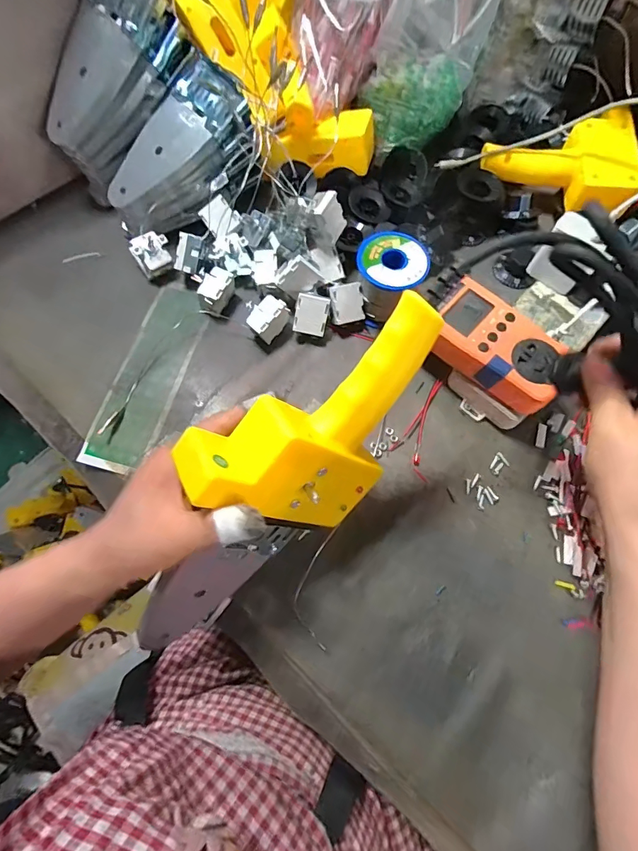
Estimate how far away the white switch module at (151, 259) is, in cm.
41.5
